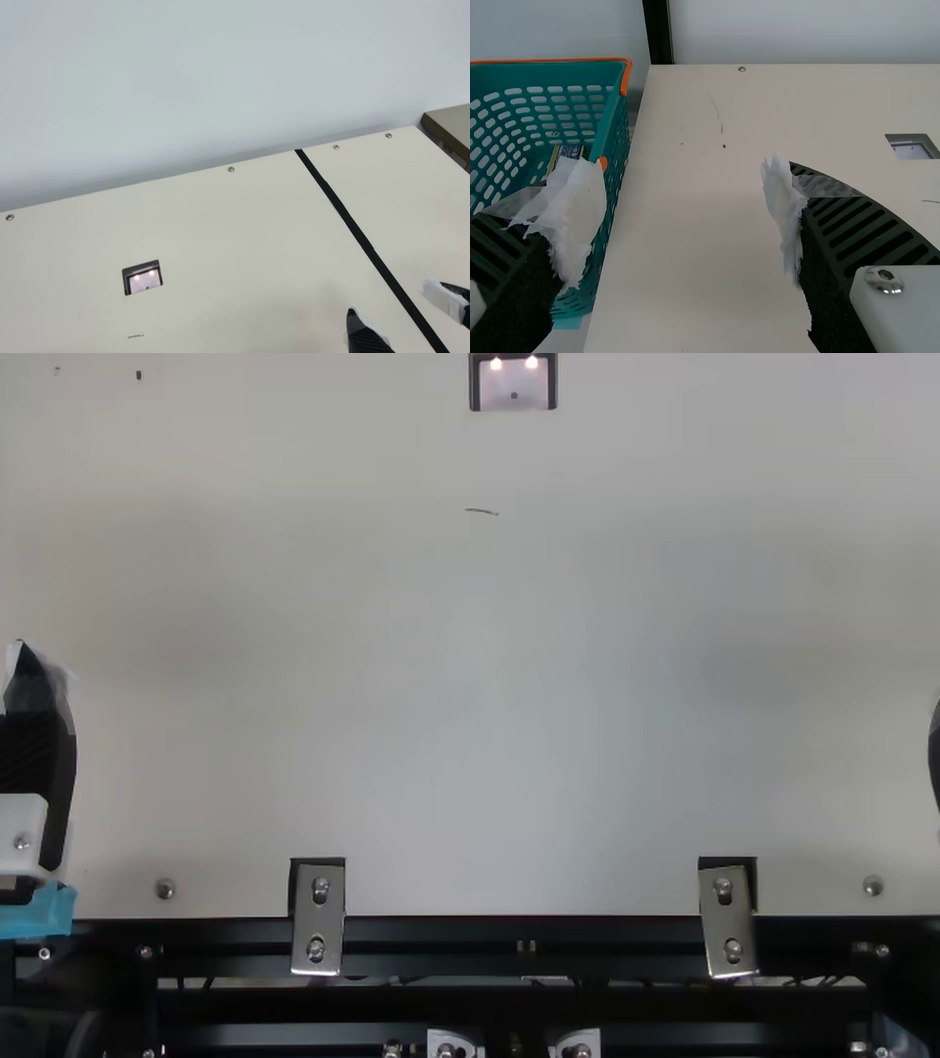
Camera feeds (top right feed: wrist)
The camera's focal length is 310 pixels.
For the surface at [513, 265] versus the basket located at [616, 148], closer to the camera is the surface at [513, 265].
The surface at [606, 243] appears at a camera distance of 13.2 in.
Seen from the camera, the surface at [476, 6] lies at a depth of 20.6 in.
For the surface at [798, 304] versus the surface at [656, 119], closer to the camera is the surface at [798, 304].
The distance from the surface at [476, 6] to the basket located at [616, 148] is 16.6 in.
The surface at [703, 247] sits 12.8 in from the camera.
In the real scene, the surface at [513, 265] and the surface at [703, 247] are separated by 10.1 in, point to point.
